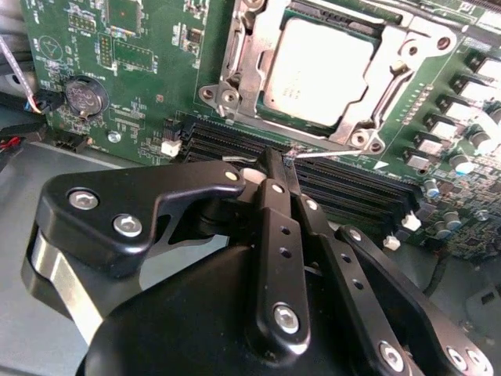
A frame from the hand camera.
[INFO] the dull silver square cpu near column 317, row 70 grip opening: 0.04m
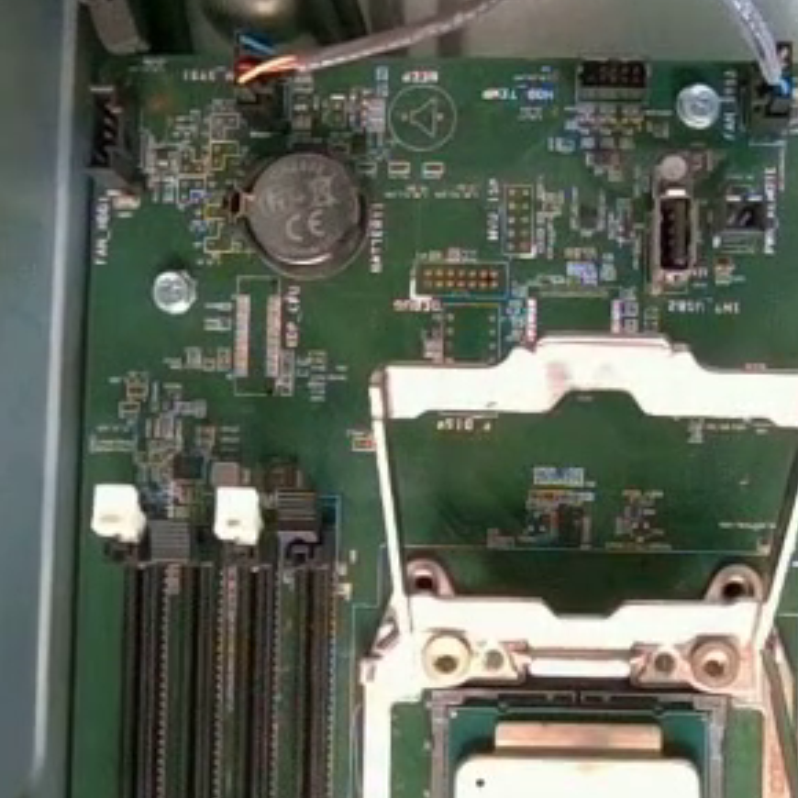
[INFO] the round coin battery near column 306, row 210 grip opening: 0.02m
